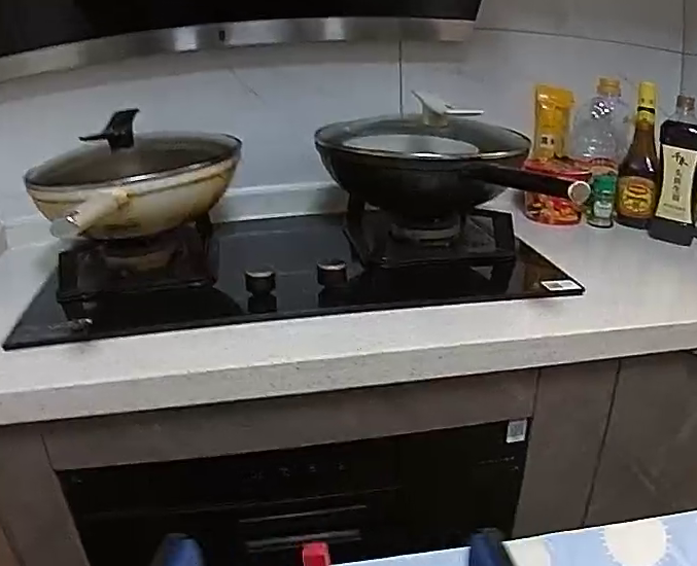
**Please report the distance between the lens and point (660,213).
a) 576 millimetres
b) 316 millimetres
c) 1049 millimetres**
c

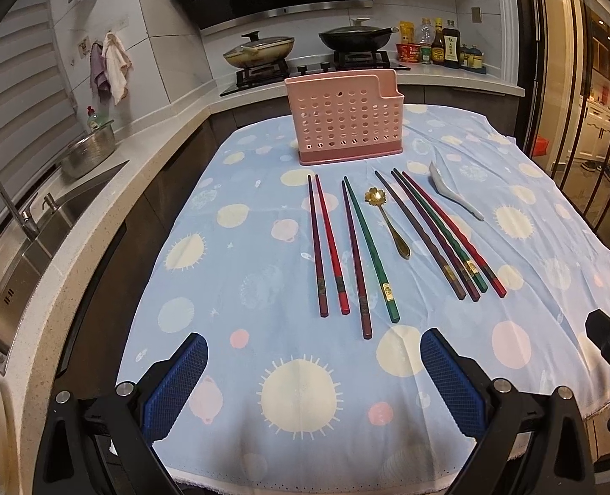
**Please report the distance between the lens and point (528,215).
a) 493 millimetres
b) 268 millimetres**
b

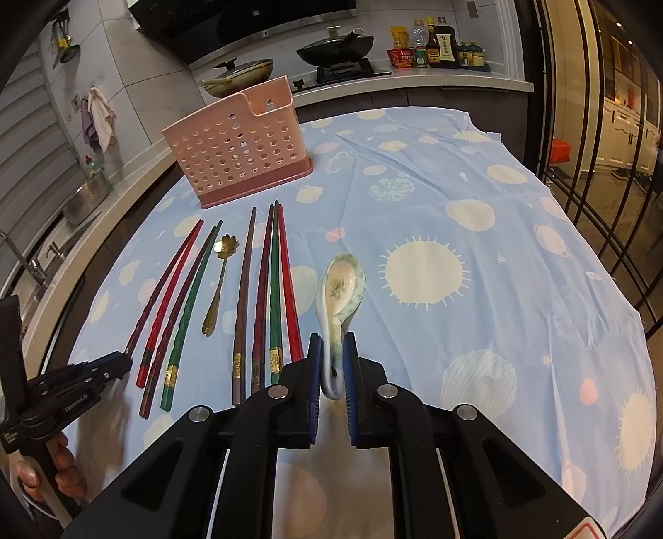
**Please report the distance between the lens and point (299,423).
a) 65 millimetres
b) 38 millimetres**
a

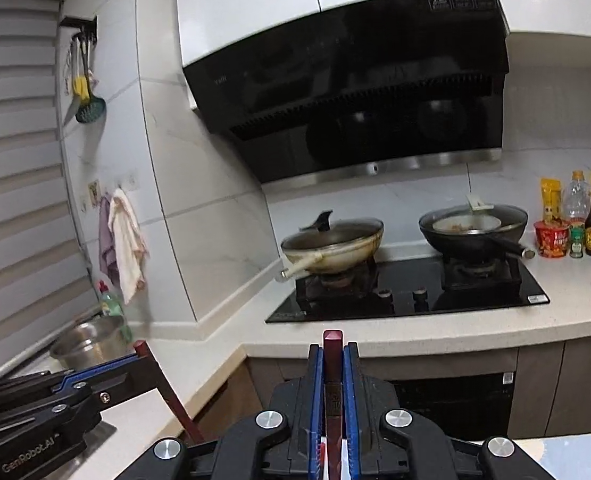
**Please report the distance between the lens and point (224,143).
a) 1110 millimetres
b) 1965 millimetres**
a

